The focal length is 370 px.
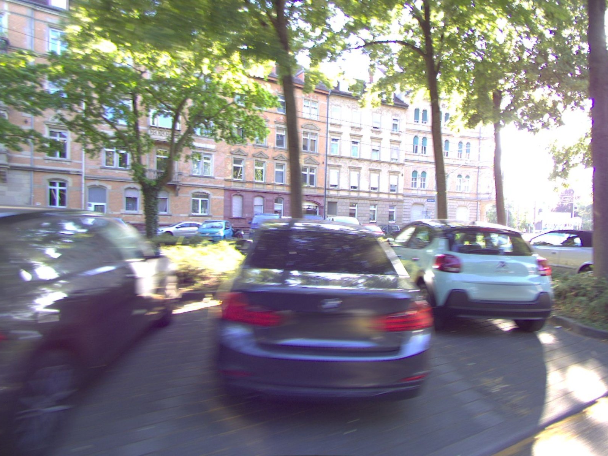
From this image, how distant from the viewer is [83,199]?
30557 mm

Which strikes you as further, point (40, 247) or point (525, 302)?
point (525, 302)

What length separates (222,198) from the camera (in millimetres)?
36363

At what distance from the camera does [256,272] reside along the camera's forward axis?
9.02 feet

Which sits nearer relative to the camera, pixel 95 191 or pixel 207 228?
pixel 207 228

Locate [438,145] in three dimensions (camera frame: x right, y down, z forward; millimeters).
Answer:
(4185, -2448, 11504)

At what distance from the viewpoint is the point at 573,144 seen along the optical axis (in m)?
16.7

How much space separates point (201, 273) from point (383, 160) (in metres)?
41.2

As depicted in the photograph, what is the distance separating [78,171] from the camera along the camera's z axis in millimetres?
30231

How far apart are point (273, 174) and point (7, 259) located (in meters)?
37.3

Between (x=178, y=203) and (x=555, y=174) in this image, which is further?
(x=178, y=203)

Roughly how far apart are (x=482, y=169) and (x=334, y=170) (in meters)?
21.9

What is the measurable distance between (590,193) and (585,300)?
1925 millimetres

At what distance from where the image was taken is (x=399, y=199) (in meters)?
46.5

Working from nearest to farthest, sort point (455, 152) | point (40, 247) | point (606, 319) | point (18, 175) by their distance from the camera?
point (40, 247)
point (606, 319)
point (18, 175)
point (455, 152)

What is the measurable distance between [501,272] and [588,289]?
2.43 m

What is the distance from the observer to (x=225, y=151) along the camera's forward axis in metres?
36.4

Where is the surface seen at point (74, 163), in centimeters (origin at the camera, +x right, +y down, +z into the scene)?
(-1807, -491, 3008)

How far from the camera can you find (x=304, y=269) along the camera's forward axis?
2.90 m

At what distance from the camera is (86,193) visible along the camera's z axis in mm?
30844

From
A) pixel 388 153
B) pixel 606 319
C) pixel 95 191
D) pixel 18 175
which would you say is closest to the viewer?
pixel 606 319

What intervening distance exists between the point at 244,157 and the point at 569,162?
92.0ft

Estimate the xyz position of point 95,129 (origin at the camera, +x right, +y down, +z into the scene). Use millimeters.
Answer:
(-11249, -5147, 20638)
